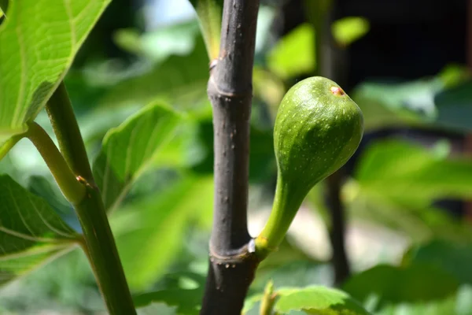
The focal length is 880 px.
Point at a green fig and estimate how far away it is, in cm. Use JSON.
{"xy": [308, 149], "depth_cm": 26.7}
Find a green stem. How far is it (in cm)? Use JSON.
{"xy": [90, 210], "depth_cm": 28.5}
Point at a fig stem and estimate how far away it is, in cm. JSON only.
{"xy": [279, 216], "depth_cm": 28.2}
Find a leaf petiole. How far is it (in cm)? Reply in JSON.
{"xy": [56, 164], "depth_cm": 27.2}
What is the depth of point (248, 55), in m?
0.282
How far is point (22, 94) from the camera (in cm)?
25.3
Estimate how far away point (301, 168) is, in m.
0.274
